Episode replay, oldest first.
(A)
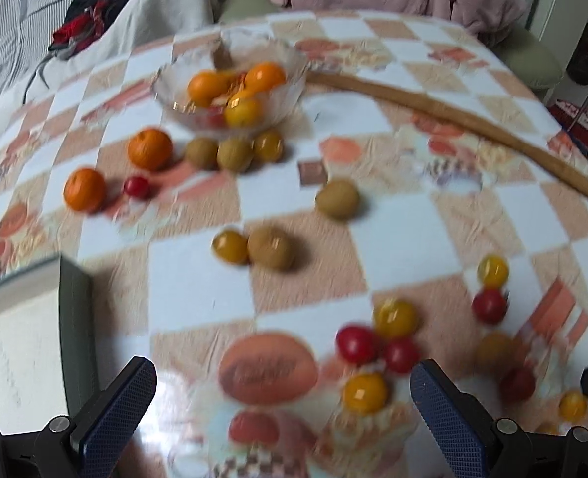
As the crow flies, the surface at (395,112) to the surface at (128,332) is 27.5 cm.
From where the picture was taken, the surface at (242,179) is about 21.6 cm away.
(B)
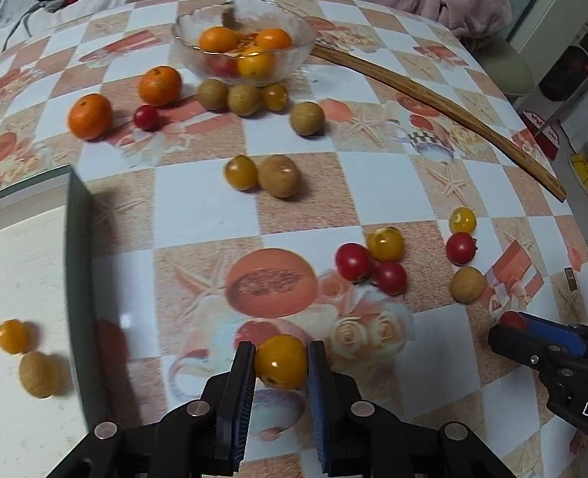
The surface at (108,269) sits 16.0 cm from the camera.
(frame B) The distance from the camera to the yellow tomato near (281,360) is 10.5 cm.
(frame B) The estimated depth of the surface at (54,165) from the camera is 18.6 cm.
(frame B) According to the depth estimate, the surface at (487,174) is 25.7 cm from the camera.
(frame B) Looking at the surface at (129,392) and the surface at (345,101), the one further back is the surface at (345,101).
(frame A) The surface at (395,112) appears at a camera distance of 25.1 cm.
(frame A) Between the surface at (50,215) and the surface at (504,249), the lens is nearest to the surface at (504,249).
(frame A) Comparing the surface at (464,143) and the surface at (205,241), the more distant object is the surface at (464,143).
